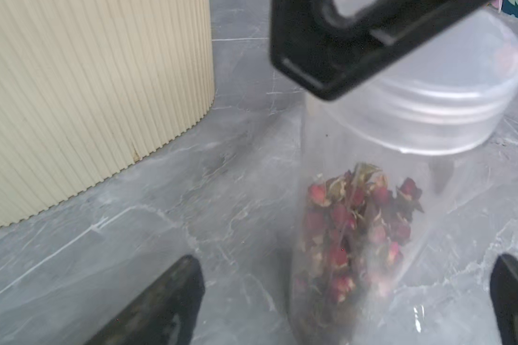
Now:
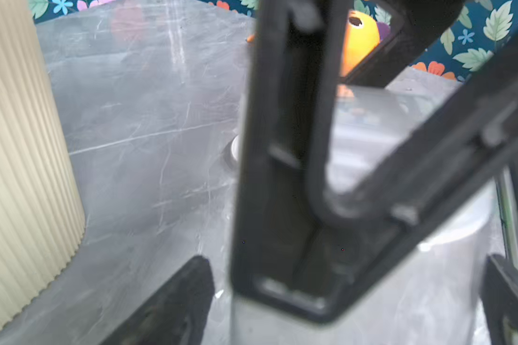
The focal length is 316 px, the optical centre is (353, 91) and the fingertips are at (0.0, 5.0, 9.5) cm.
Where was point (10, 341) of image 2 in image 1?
[160, 161]
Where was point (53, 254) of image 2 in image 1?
[193, 106]
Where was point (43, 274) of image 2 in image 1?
[185, 120]
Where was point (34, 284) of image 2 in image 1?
[179, 125]
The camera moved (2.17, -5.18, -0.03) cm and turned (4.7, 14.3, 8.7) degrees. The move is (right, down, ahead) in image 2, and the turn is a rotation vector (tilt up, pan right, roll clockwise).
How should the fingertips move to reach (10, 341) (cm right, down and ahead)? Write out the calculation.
Match in image 1: (160, 161)
Lens distortion: small, but non-square pixels can throw off triangulation
Depth by eye ≈ 19.8 cm
Right of the camera ≈ -21.6 cm
Down from the camera ≈ 14.8 cm
Offset = (right, down, depth) - fingertips = (-21.6, 14.8, 19.8) - (0.0, 5.0, 9.5) = (-21.6, 9.8, 10.3) cm
If I closed now, would that point be between the fingertips? no
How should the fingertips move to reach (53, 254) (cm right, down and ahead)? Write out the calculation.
Match in image 1: (193, 106)
Lens distortion: small, but non-square pixels can throw off triangulation
Depth by eye ≈ 22.4 cm
Right of the camera ≈ -21.3 cm
Down from the camera ≈ 10.9 cm
Offset = (right, down, depth) - fingertips = (-21.3, 10.9, 22.4) - (0.0, 5.0, 9.5) = (-21.3, 5.9, 12.9) cm
If I closed now, would that point be between the fingertips? no
